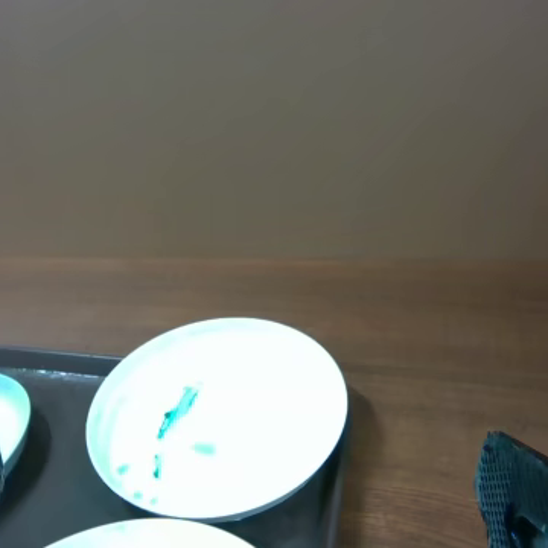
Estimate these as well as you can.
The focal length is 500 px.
Input: In the direction the gripper is pointing, how far off is the round white shallow plate near (218,413)? [millimeters] Answer in JSON.
Output: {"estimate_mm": 217}
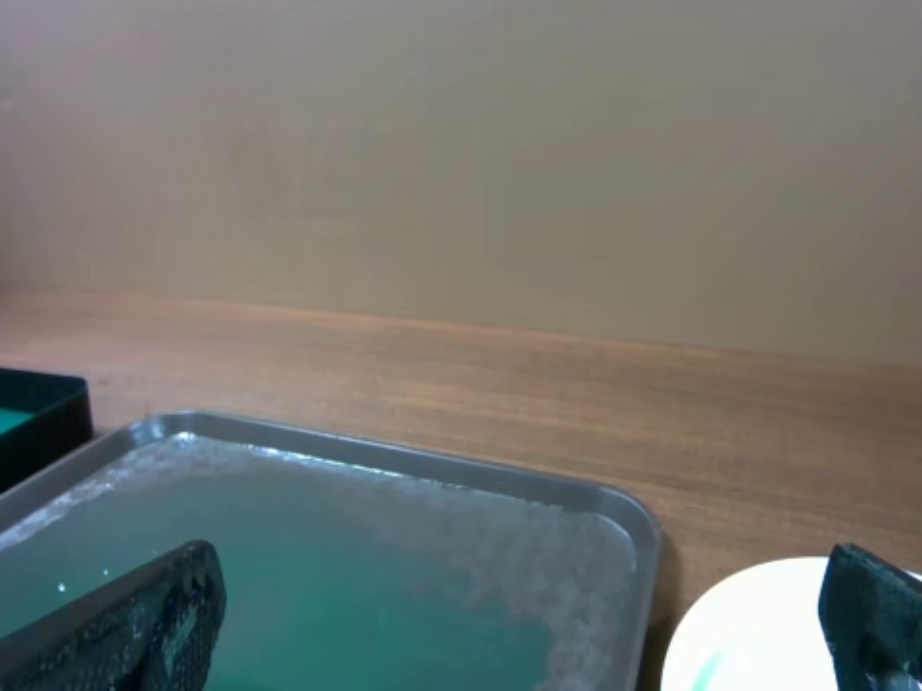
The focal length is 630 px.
Input: In the direction the gripper is pointing, how far off is the large dark grey-green rectangular tray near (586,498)? [millimeters] Answer in JSON.
Output: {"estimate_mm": 245}
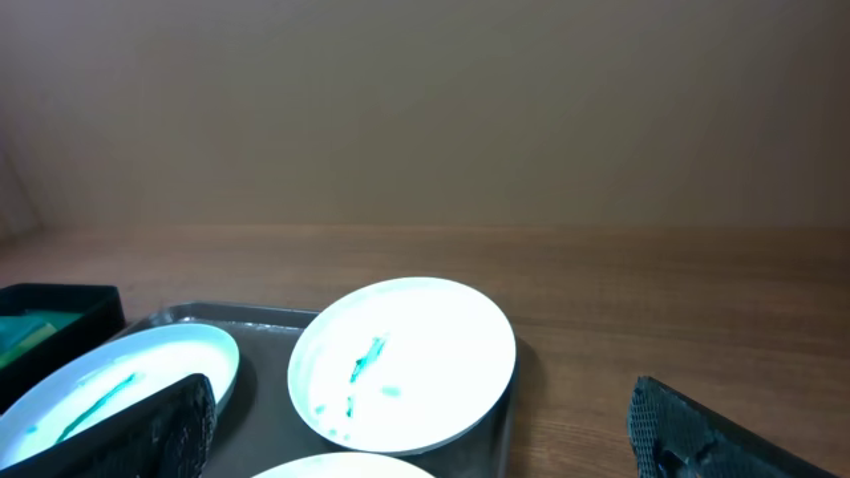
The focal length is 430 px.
Input: In the direction the gripper is pointing, how far off is the round white shallow plate near (403,360)? [millimeters] Answer in JSON.
Output: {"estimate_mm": 217}
